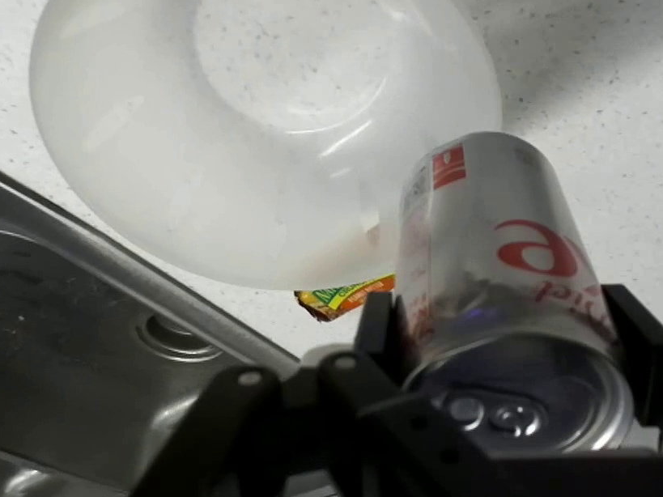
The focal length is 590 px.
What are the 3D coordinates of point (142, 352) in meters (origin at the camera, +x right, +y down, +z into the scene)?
(-0.233, 0.130, 0.758)

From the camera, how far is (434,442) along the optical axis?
0.09 metres

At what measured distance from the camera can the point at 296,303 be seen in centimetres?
48.9

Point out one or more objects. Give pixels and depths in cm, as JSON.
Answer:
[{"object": "silvery can", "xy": [494, 231], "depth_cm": 14.6}]

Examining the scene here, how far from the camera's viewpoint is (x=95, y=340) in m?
0.74

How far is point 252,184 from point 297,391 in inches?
10.03

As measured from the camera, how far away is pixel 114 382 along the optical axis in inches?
31.97

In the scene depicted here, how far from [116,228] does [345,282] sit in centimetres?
12.2

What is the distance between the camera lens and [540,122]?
354 millimetres

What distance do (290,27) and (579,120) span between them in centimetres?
17.8

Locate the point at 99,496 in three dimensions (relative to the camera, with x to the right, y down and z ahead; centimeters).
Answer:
(-34.3, 37.1, 91.0)

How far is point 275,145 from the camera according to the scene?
0.37 m

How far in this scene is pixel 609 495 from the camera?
85 mm

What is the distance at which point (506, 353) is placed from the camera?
4.78 inches

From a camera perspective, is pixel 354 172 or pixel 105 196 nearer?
pixel 105 196

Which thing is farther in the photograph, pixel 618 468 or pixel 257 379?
pixel 257 379

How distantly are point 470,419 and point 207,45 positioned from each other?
264mm
